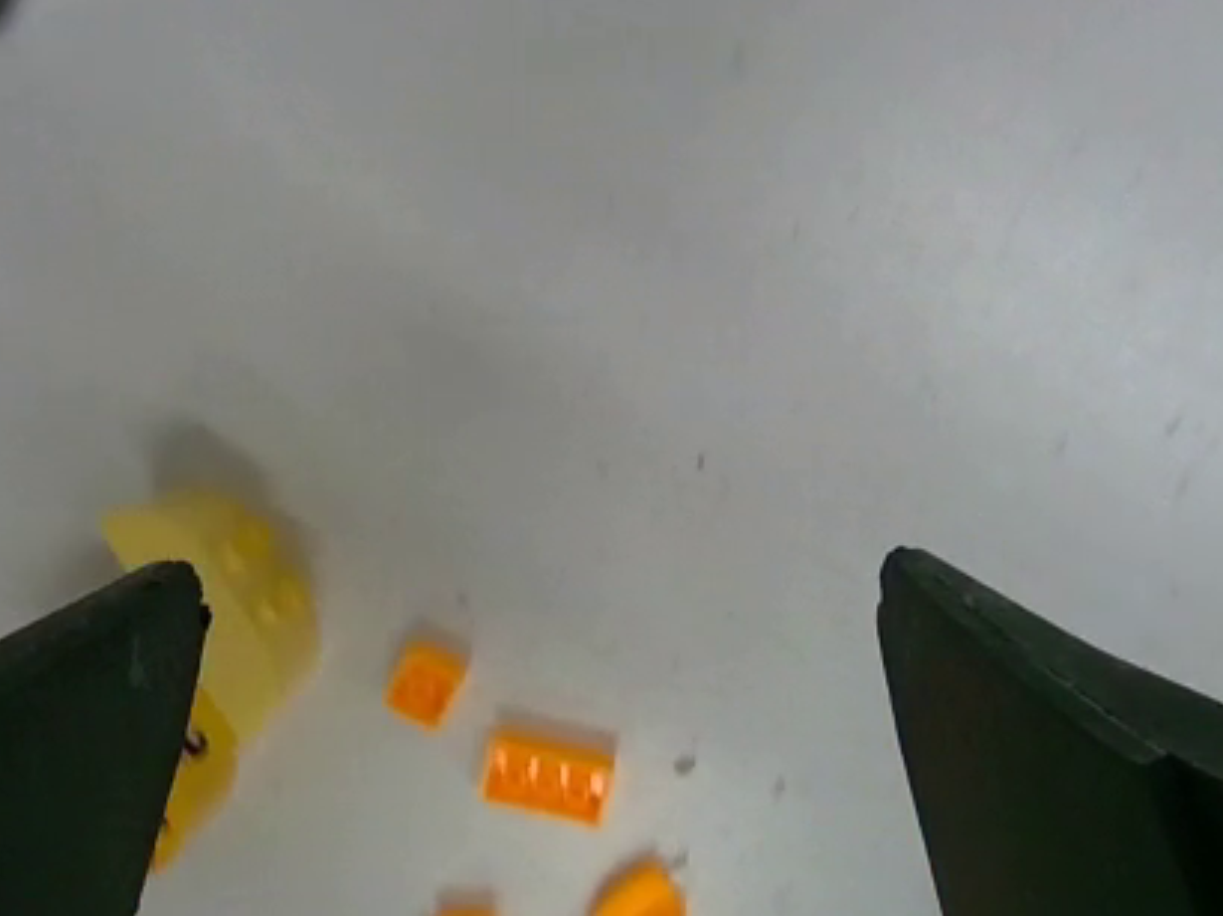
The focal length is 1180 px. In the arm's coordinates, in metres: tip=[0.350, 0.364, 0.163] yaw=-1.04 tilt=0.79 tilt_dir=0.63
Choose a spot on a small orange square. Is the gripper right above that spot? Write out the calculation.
Small orange square: at (431, 675)
Where the gripper would land: (616, 456)
Offset right in the image ≈ -0.047 m
Offset up in the image ≈ -0.054 m
Image right, in the arm's axes = (cos(yaw), sin(yaw)) = (cos(-1.04), sin(-1.04)) = (0.506, -0.862)
Image up, in the arm's axes = (-sin(yaw), cos(yaw)) = (0.862, 0.506)
Move = offset right · image right + offset up · image up = -0.047 · (0.506, -0.862) + (-0.054) · (0.862, 0.506) = (-0.070, 0.013) m
Target = tip + move = (0.350, 0.364) + (-0.070, 0.013) = (0.280, 0.377) m
Distance to move = √((-0.070)² + 0.013²) = 0.071 m
Lined up (within 0.02 m)? 0.071 ≥ 0.02, so no
